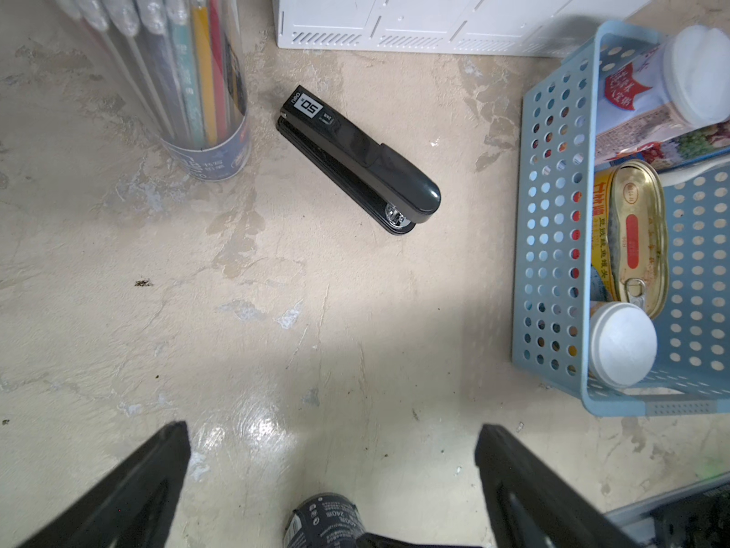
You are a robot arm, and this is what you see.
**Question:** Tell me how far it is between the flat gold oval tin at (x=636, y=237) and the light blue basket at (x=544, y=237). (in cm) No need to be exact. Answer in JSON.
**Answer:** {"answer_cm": 11}

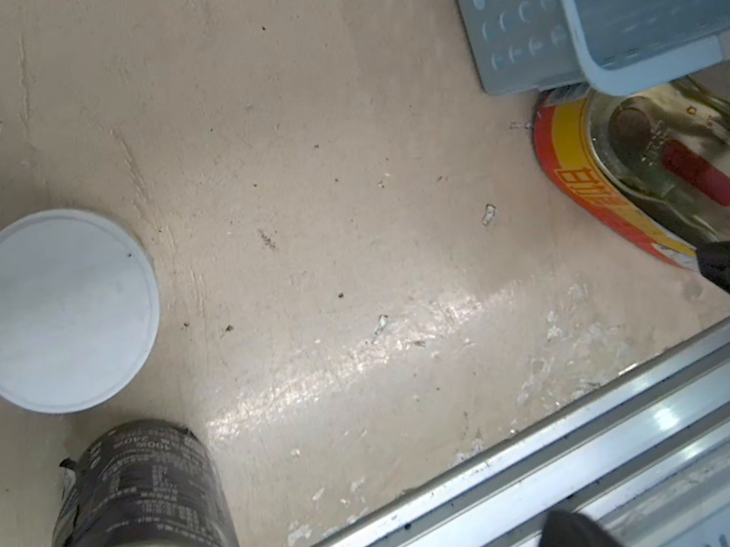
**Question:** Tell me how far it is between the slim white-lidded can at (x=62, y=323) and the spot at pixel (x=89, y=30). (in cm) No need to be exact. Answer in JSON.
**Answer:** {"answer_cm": 14}

